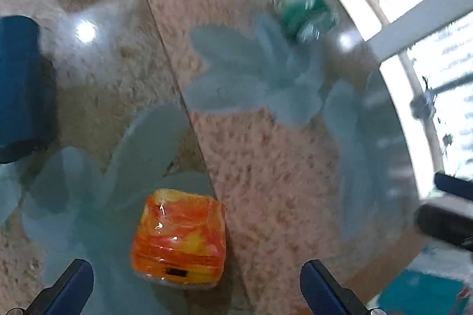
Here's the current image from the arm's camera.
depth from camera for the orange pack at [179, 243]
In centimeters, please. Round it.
14 cm
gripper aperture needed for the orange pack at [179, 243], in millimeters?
57 mm
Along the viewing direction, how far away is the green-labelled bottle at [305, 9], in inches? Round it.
7 in
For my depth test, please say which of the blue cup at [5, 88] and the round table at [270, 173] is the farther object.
the round table
